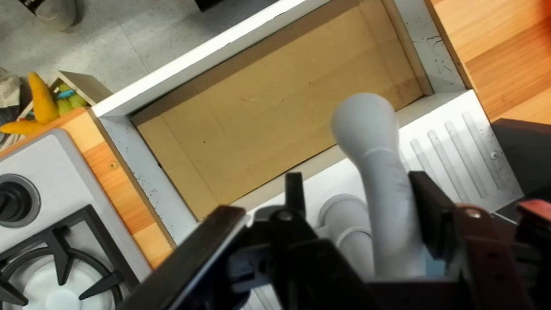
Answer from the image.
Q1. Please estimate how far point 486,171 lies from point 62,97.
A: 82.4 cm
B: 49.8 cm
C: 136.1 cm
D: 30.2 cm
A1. A

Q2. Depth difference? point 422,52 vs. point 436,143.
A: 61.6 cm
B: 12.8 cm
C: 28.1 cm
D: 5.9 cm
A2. D

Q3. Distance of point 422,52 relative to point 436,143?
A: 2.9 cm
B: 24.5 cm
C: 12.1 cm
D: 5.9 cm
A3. C

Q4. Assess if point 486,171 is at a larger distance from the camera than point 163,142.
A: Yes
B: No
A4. B

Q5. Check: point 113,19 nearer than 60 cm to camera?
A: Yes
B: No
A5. B

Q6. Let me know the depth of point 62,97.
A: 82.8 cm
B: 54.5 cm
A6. A

